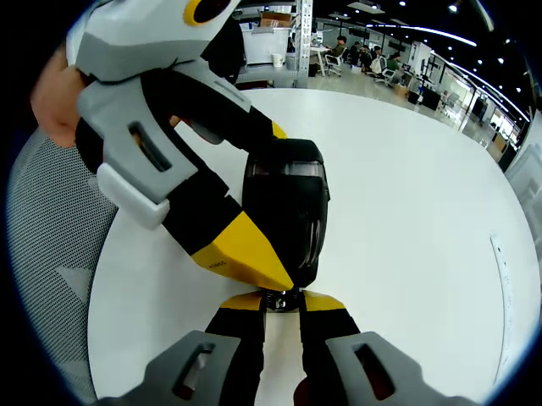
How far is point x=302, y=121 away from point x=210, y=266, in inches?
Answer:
11.1 inches.
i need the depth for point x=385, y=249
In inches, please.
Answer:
5.7 inches.
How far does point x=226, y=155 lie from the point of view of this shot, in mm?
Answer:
227 millimetres.
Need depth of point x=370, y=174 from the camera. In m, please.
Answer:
0.204 metres.
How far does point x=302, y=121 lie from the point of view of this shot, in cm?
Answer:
27.9 centimetres.
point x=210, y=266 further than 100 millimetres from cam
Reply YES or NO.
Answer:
NO.
